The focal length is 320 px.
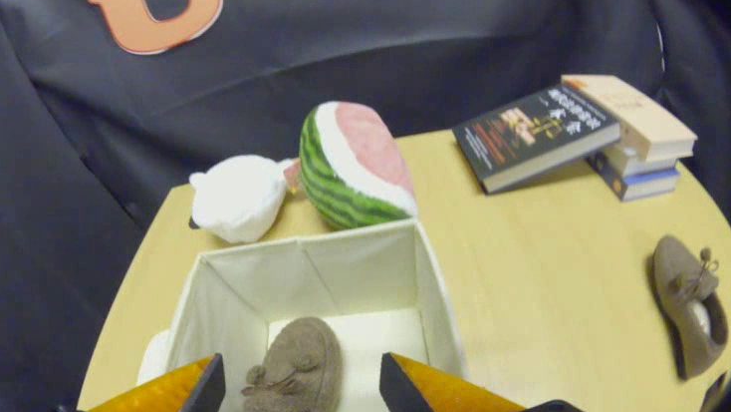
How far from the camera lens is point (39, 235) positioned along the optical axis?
48.5 cm

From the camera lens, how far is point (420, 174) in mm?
559

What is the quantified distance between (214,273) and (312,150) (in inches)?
9.22

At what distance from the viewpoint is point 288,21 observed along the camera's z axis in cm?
54.9

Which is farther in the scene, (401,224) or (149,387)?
(401,224)

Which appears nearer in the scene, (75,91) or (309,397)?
(309,397)

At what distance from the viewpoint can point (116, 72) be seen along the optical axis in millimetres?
526

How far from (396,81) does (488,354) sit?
2.047ft

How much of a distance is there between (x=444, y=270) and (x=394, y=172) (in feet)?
0.502

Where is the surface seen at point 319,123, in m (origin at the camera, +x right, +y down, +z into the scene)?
(-0.063, -0.137, 0.445)

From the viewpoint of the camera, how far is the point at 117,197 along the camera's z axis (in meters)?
0.763

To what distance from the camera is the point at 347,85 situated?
664 mm

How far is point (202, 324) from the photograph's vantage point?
0.220m

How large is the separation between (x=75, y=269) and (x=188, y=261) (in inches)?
19.30

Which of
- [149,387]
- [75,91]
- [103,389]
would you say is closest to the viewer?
[149,387]

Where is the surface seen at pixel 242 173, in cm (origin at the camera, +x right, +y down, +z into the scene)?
(-18.4, -5.9, 46.0)

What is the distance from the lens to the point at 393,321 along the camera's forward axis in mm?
327

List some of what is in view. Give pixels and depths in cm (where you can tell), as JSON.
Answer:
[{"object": "white fabric storage box", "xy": [426, 295]}, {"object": "white plush toy", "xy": [239, 198], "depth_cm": 43.5}, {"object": "watermelon-slice plush", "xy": [356, 165], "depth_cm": 38.9}]
